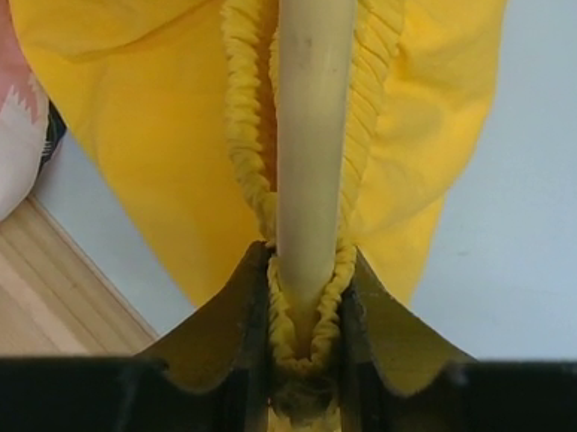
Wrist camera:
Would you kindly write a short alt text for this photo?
Gripper over fabric and a pale rod
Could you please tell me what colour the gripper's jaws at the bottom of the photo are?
The gripper's jaws are black.
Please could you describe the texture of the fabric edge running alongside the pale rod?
Gathered and ruffled, with tight ridges
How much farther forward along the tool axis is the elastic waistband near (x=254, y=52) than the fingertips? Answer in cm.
3.0 centimetres
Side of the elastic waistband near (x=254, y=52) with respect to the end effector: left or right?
left
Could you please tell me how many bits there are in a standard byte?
Eight bits
